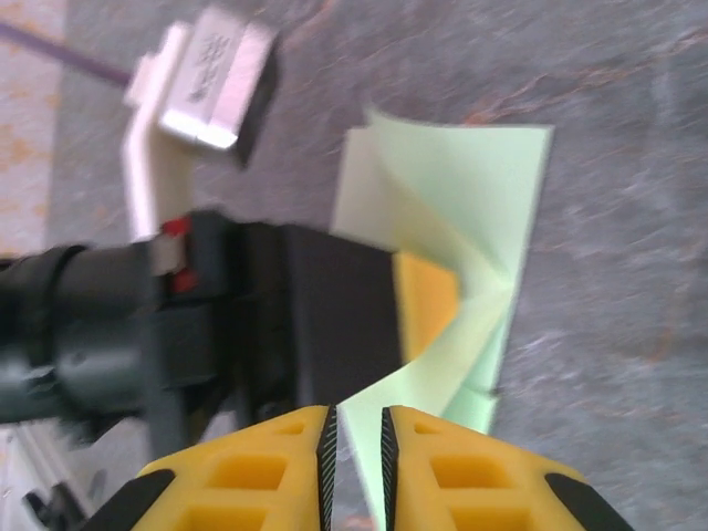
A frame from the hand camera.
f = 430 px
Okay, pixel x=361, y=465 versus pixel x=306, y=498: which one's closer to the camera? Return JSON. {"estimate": "pixel x=306, y=498"}
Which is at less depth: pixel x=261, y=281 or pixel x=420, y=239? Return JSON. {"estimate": "pixel x=261, y=281"}
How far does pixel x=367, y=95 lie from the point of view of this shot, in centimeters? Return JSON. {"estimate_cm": 20.1}
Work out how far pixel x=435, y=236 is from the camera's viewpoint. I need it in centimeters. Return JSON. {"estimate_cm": 17.7}
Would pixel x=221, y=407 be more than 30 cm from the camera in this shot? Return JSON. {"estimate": false}
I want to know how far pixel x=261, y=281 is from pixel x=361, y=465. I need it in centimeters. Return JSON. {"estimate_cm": 11.5}
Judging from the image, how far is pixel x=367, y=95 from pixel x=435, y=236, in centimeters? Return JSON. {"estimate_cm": 7.6}
